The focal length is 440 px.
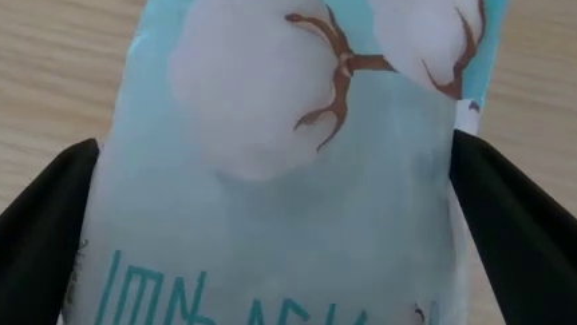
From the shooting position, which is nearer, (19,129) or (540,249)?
(540,249)

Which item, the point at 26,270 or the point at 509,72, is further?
the point at 509,72

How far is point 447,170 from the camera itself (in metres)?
0.109

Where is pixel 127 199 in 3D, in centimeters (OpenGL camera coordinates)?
(-3.3, -0.8, -8.7)

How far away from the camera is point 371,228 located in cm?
9.2

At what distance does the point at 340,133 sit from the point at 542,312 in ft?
0.165

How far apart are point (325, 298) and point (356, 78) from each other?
0.047m

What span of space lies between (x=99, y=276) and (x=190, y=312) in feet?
0.064

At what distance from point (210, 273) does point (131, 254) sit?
0.053 feet

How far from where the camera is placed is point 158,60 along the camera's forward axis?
9.6 cm

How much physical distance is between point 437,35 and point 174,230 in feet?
0.244

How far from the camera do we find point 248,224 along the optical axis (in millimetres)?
88

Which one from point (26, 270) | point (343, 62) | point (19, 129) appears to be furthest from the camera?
point (19, 129)

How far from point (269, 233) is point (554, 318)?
0.053 meters

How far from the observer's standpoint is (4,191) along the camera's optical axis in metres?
0.151

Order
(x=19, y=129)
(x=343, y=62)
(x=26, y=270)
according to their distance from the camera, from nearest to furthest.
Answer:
1. (x=26, y=270)
2. (x=343, y=62)
3. (x=19, y=129)

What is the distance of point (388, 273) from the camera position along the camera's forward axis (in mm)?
91

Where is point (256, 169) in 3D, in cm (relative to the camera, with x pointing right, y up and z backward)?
(-0.7, -0.1, -9.0)

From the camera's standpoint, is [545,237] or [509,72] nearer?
[545,237]

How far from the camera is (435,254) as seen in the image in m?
0.097

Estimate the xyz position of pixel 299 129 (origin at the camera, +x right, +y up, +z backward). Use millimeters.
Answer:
(2, 7, -93)

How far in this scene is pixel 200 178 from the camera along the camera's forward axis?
0.088 metres

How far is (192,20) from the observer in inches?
3.88
